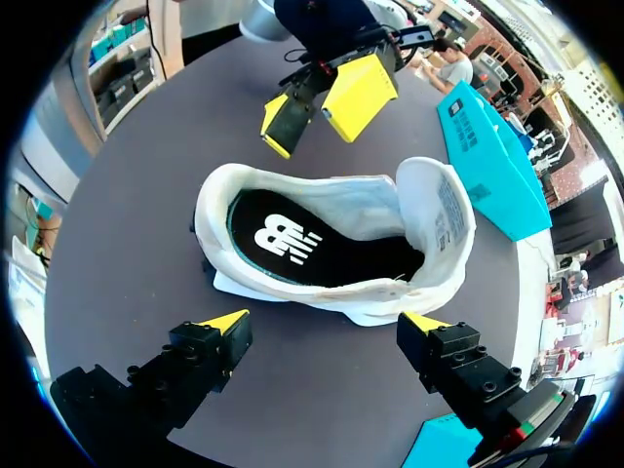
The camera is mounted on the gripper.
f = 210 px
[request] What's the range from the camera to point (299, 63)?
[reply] About 13.4 in
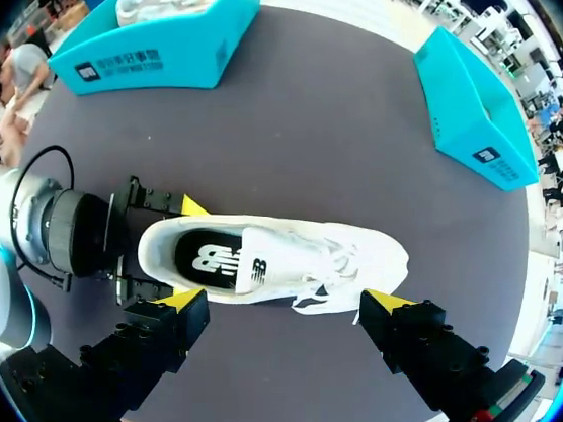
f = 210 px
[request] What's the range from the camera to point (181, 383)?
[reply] About 8.3 in
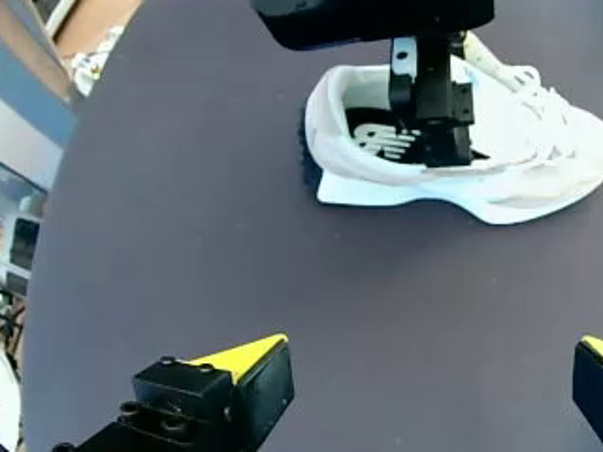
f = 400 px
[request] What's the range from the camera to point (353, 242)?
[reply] About 13.6 in
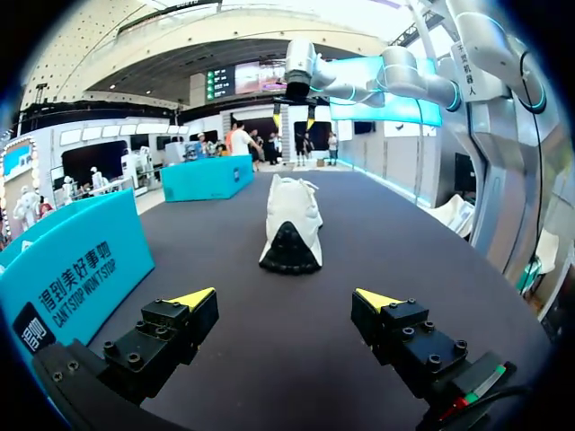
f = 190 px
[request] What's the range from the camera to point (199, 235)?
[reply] About 15.2 in
